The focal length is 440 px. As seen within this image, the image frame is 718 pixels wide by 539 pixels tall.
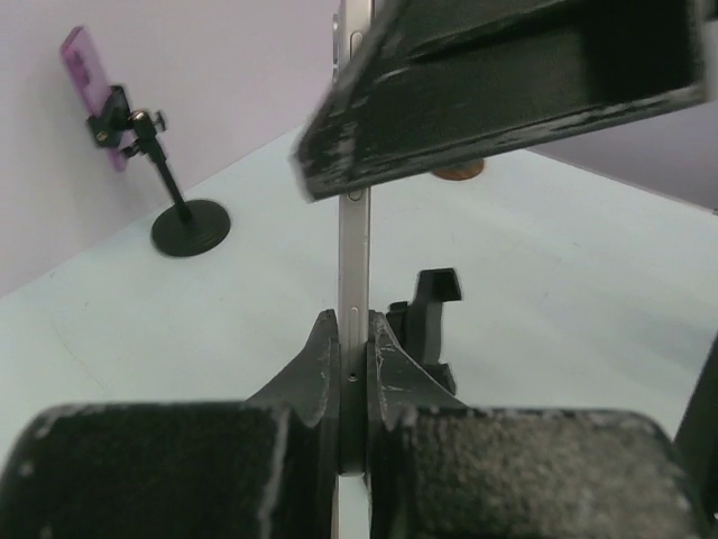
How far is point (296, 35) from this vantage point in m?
0.72

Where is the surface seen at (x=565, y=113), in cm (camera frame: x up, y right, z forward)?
(3.4, 4.3, 9.3)

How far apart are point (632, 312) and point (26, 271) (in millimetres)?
751

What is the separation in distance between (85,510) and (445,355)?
464 mm

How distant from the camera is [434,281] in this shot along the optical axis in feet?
0.88

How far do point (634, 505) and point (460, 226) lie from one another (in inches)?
23.92

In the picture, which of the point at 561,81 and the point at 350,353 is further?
the point at 350,353

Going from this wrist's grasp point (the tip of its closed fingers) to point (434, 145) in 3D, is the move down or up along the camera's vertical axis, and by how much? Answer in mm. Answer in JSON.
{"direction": "up", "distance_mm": 47}

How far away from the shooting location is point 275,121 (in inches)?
30.14

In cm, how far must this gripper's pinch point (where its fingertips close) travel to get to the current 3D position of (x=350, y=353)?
3.6

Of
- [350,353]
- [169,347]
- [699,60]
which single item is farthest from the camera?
[169,347]

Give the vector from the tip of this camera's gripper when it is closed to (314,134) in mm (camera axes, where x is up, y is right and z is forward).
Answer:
(50, -9, -48)

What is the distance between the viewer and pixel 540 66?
9.3cm

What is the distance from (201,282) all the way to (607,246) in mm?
537

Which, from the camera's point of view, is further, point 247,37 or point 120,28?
point 247,37

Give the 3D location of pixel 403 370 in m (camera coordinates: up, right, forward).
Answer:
(-0.022, 0.009, 0.101)

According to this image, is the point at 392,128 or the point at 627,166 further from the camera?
the point at 627,166

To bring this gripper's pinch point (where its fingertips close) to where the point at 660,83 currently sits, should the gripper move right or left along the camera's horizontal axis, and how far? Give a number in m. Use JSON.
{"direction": "right", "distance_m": 0.061}

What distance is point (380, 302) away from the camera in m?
0.53

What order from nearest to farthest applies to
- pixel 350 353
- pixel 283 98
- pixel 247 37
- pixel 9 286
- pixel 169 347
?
pixel 350 353 → pixel 169 347 → pixel 9 286 → pixel 247 37 → pixel 283 98

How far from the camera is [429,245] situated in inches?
23.56

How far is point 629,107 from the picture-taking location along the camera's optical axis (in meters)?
0.09

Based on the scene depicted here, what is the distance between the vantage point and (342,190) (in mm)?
103

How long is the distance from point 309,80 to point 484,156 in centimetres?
76.4

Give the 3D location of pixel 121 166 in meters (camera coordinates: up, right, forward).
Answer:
(0.122, -0.278, 0.501)

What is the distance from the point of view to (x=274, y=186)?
72.1 cm
